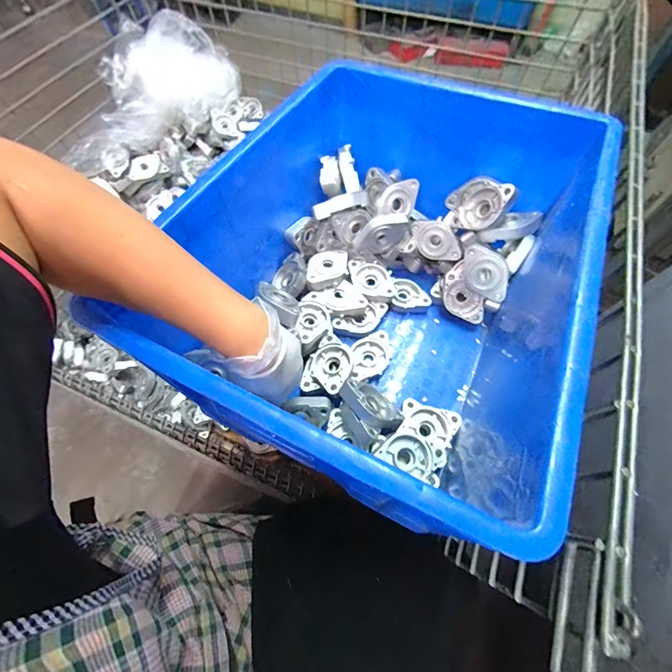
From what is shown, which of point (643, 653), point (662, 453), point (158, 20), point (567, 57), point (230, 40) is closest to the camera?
point (643, 653)

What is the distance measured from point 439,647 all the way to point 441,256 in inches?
22.53

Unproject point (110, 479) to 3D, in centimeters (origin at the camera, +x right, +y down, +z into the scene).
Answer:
(-72.8, 46.3, 105.5)

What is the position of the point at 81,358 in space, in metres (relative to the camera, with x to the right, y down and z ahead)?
(-0.756, 0.067, 0.974)

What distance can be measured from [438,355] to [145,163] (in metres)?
0.98

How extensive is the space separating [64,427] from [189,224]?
1.12 metres

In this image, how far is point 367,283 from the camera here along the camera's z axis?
1.966 ft

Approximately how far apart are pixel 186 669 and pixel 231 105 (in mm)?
1271

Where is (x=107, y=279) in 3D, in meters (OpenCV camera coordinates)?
(-0.166, -0.041, 0.237)

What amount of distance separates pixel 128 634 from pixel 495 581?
0.31 m

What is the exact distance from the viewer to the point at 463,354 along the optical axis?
57.3cm

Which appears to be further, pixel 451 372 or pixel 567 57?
pixel 567 57

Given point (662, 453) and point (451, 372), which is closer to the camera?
point (662, 453)

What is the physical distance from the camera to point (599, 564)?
0.662ft

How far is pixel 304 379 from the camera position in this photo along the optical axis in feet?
1.74

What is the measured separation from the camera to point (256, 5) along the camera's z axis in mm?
886

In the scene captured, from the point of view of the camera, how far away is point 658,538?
0.811ft

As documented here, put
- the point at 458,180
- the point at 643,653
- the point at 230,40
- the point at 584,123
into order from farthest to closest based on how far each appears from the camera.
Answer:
the point at 230,40, the point at 458,180, the point at 584,123, the point at 643,653

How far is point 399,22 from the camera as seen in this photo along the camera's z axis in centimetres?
79.8

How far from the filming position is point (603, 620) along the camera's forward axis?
187 millimetres

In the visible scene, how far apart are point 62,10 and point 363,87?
90.5cm

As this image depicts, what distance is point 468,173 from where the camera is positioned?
555mm

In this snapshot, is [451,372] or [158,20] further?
[158,20]
